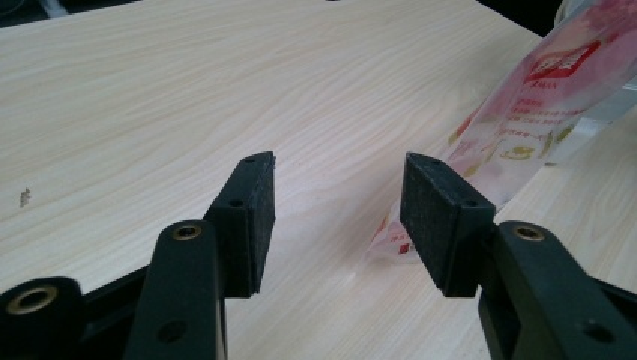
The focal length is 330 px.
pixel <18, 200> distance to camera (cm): 22.7
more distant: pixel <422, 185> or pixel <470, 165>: pixel <470, 165>
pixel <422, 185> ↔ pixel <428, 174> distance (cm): 0.4
